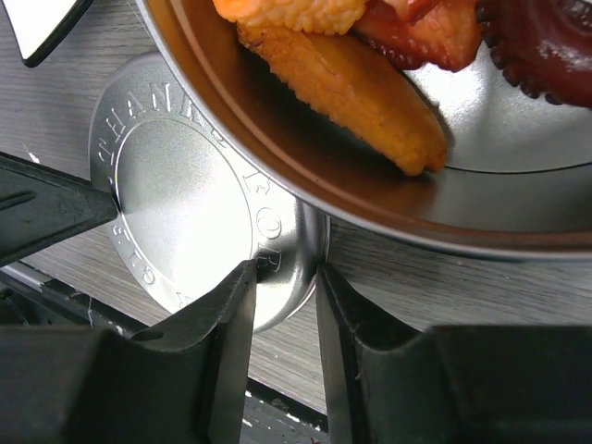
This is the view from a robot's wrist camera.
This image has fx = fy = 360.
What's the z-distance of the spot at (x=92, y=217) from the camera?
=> Roughly 7.0 in from the viewpoint.
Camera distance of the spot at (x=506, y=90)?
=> The depth is 3.9 in.
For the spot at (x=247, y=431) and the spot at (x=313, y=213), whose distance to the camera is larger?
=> My answer is the spot at (x=247, y=431).
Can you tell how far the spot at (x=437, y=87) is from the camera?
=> It's roughly 4.2 in from the lens.
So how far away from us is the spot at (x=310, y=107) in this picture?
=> Estimated at 3.8 in.
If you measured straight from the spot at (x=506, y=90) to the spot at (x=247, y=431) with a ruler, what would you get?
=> Estimated: 8.8 in.
